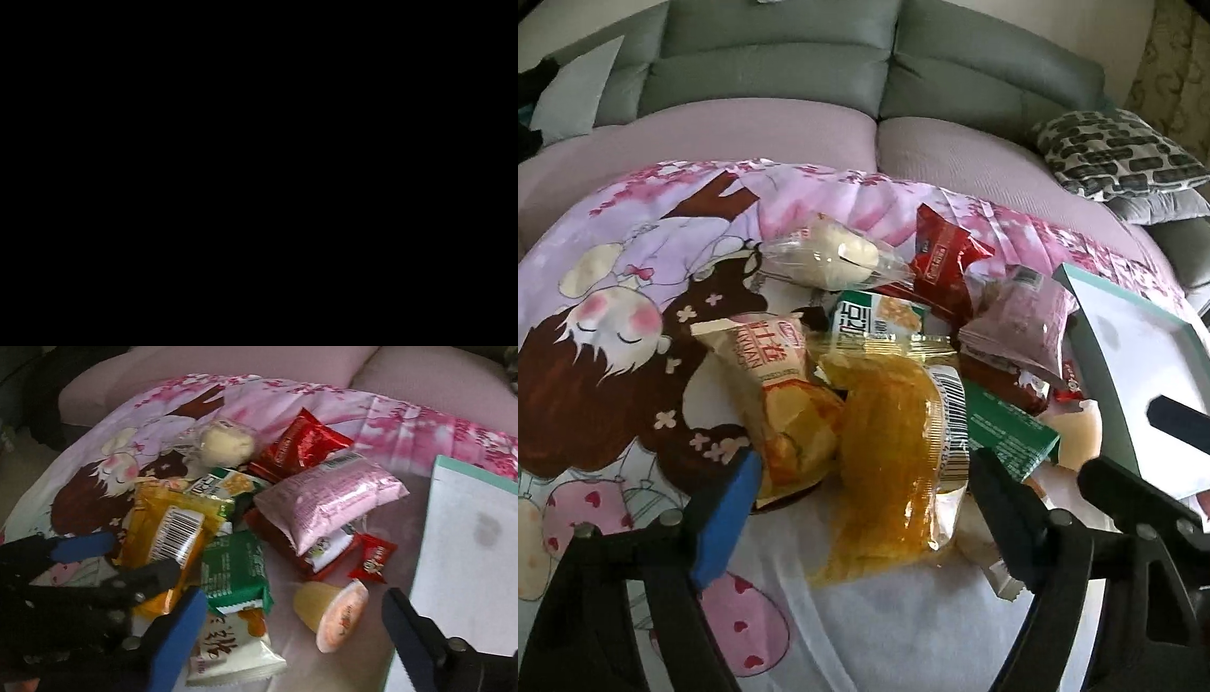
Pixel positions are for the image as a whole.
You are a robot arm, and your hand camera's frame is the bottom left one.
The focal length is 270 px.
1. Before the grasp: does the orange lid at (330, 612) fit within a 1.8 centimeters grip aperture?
No
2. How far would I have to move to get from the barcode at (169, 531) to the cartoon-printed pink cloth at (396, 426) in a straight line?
28.6 centimeters
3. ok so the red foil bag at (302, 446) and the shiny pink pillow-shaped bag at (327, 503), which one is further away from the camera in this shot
The red foil bag
